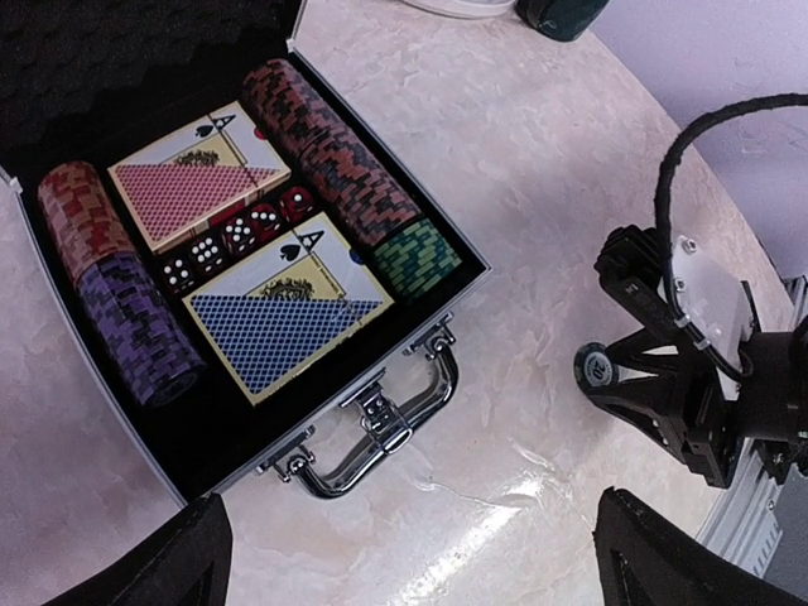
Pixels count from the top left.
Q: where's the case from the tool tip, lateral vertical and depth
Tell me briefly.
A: 17 cm left, 12 cm up and 16 cm forward.
